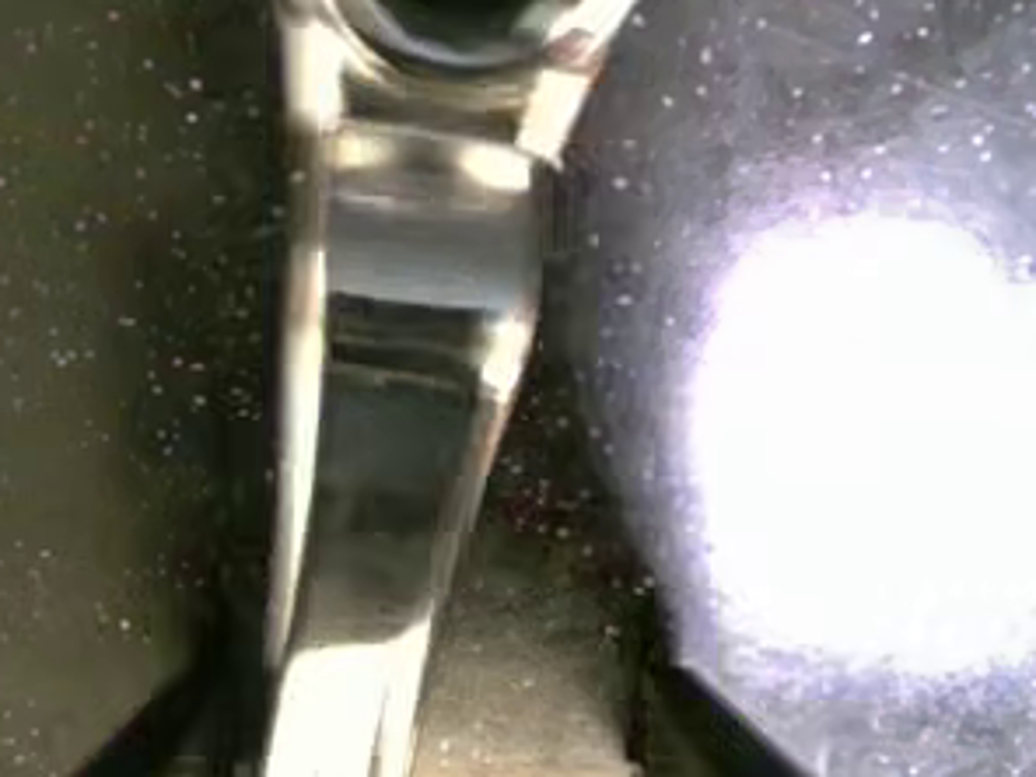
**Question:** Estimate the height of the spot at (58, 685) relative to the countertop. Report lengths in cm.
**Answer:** It's 0.0 centimetres up.

